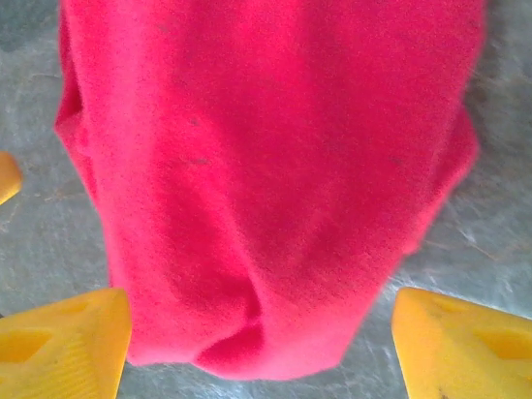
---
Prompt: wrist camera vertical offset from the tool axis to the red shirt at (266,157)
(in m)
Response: 0.029 meters up

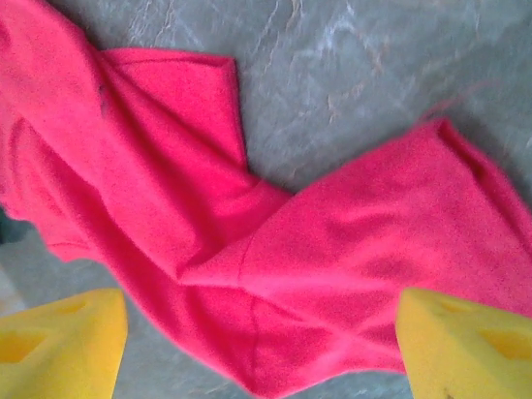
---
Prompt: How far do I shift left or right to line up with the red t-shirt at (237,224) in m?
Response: 0.014 meters left

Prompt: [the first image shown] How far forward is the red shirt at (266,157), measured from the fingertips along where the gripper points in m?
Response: About 0.025 meters

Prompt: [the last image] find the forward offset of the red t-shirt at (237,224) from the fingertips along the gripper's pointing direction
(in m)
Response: About 0.124 meters

